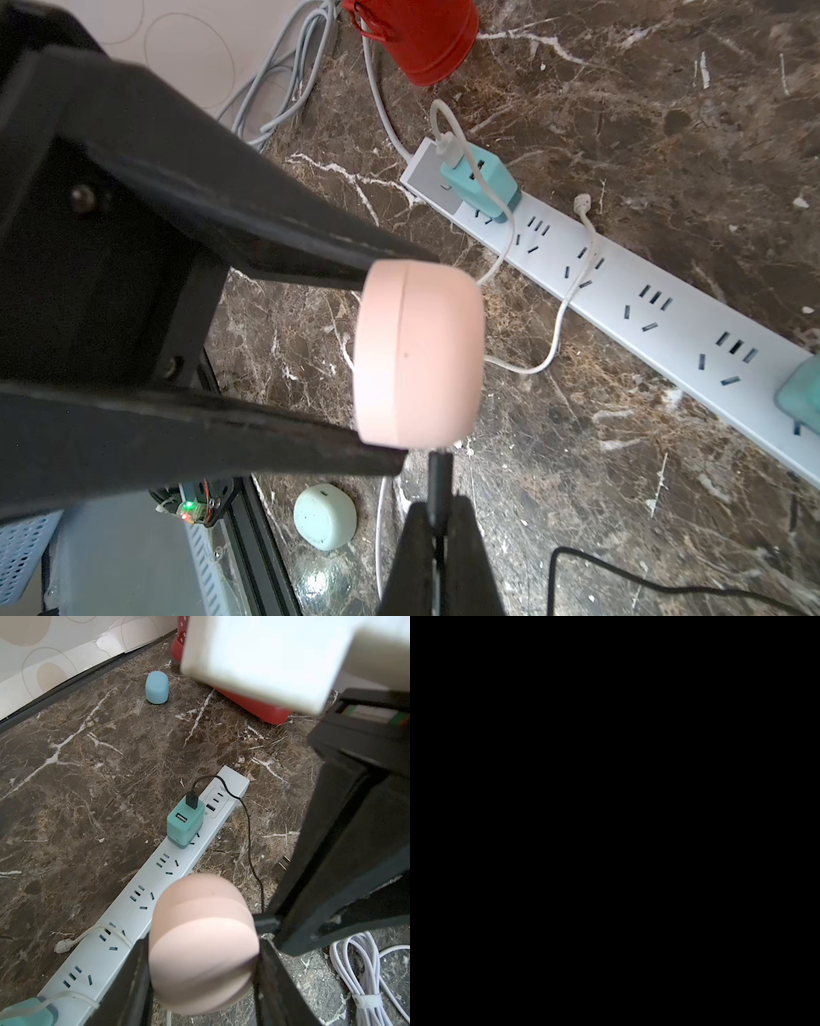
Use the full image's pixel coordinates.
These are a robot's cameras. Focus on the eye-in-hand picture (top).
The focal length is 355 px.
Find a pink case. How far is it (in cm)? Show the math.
Position in the image: (421, 354)
Opposite edges: (353, 349), (482, 361)
Span in pixels = sqrt((482 - 353)**2 + (361 - 349)**2) = 130 px
True span ~ 2.6 cm
Depth = focal length * true span / span in pixels = 355 * 2.6 / 130 = 7.1 cm
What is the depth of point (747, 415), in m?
0.167
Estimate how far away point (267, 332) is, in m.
0.437
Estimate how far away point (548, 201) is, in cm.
27.5
